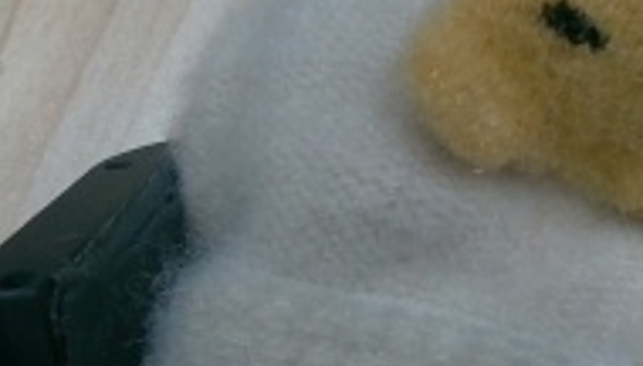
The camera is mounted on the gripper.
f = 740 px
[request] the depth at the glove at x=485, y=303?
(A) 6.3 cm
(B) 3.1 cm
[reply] A
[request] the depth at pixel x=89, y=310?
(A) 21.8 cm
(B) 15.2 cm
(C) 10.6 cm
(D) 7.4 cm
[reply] D
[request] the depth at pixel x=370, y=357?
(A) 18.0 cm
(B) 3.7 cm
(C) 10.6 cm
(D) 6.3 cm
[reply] D
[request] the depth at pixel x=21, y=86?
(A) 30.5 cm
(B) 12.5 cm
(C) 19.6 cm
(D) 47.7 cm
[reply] B
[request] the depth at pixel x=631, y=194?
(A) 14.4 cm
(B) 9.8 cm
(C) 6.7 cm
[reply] C
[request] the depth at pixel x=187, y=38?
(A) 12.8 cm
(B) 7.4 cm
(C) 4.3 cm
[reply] A
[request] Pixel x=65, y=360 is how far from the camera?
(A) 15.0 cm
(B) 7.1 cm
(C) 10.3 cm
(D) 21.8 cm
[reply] B
